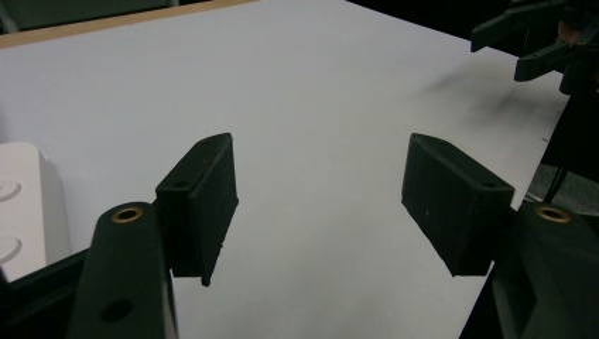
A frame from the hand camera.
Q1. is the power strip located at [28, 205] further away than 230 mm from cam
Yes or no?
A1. no

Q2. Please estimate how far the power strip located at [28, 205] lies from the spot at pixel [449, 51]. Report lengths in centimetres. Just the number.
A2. 53.4

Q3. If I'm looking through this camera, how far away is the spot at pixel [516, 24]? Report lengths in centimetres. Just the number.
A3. 31.1

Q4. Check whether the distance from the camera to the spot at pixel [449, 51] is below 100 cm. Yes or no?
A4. yes

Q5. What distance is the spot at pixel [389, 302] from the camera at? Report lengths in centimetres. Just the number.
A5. 17.4

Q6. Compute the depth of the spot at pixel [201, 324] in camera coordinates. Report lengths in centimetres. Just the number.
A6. 15.7

